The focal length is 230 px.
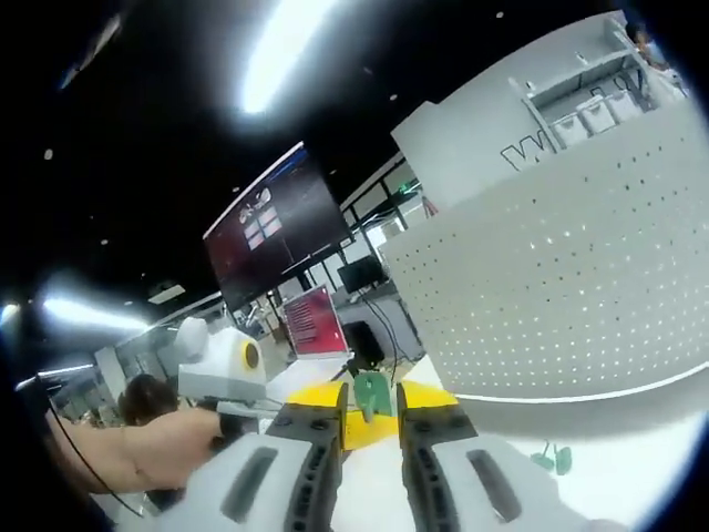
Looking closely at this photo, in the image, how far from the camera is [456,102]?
84.25 inches

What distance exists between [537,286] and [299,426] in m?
0.311

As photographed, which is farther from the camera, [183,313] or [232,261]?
[183,313]

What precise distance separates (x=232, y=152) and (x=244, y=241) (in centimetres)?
206.6

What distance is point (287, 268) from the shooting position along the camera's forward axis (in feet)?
2.270

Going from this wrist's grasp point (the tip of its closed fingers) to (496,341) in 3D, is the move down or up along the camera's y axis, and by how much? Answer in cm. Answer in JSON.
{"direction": "down", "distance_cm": 5.8}

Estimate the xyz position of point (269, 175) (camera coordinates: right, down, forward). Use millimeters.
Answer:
(-314, -308, 655)

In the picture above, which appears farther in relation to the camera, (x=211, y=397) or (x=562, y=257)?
(x=562, y=257)

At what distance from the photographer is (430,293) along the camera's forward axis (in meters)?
0.398

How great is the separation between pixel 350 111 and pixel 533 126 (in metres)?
2.059

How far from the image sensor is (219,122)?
152.1cm

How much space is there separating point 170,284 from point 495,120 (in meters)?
7.013

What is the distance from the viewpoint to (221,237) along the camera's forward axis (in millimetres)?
767

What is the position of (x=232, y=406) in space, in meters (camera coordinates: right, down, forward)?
(-0.098, 0.096, 0.127)

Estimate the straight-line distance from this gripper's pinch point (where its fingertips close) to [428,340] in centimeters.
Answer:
34.6

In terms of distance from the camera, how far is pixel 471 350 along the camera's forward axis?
373mm

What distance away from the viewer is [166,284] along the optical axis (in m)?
4.104

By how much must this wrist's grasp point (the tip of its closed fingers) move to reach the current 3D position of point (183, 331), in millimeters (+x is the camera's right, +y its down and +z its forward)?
(-165, -6, 17)

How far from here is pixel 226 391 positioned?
13.4 cm

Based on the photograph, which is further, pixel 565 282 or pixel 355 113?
pixel 355 113

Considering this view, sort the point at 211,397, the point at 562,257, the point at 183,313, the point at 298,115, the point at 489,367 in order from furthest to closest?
1. the point at 183,313
2. the point at 298,115
3. the point at 489,367
4. the point at 562,257
5. the point at 211,397

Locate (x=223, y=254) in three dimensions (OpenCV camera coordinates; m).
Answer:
(-0.557, -0.069, 0.775)

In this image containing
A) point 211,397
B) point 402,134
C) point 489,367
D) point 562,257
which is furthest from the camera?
point 402,134

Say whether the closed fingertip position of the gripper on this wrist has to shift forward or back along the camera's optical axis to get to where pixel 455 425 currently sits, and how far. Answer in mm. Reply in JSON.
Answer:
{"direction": "back", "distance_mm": 63}

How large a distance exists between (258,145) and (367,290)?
7.321 ft

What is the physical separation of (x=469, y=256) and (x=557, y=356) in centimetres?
21.4

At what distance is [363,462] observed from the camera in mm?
358
